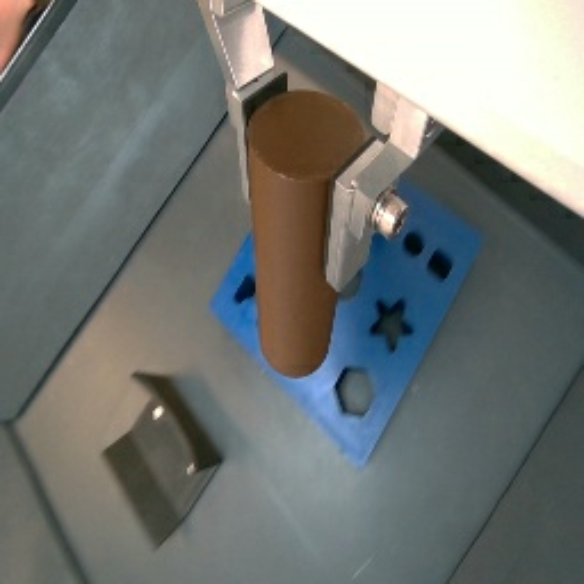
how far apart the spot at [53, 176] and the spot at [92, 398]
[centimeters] 24 cm
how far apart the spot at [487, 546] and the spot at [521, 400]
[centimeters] 12 cm
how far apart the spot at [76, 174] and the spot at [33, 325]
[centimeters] 18 cm
